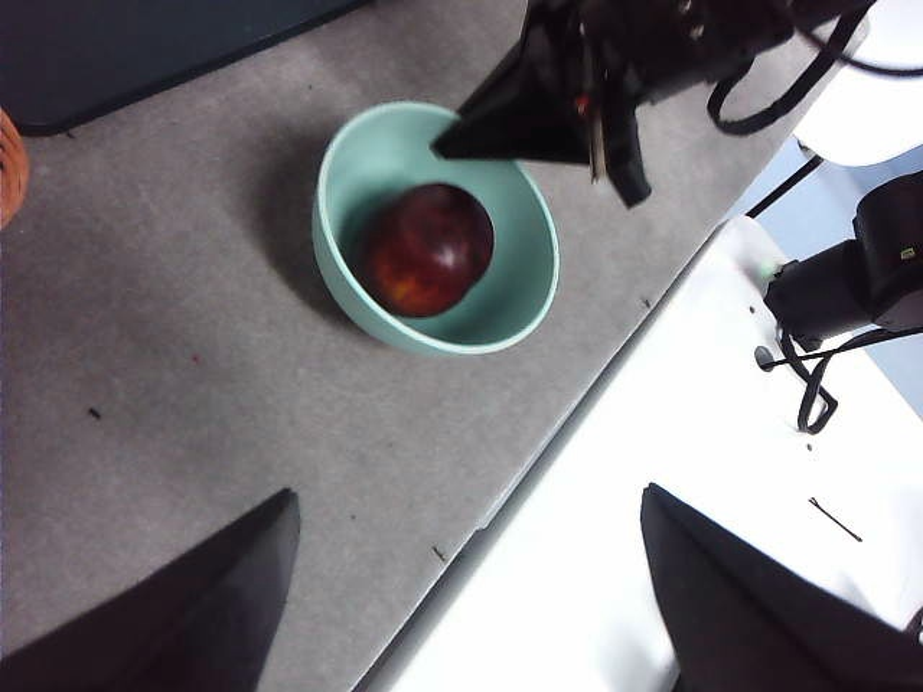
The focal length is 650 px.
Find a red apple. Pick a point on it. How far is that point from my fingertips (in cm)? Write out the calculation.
Where the fingertips would meet: pixel (477, 504), depth ~ 12.3 cm
Red apple: pixel (424, 248), depth ~ 29.0 cm
Ahead = object depth - fingertip depth = 29.0 - 12.3 = 16.7 cm
Right of the fingertips ~ -2.2 cm
Down from the fingertips ~ -7.3 cm
Distance = sqrt(ahead**2 + right**2 + down**2) = sqrt(16.7**2 + (-2.2)**2 + (-7.3)**2) = 18.4 cm
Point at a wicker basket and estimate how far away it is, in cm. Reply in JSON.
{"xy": [15, 162], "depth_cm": 21.1}
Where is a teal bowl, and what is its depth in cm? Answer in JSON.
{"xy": [380, 157], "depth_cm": 32.1}
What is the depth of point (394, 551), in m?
0.298
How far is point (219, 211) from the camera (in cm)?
30.4
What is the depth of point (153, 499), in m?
0.257
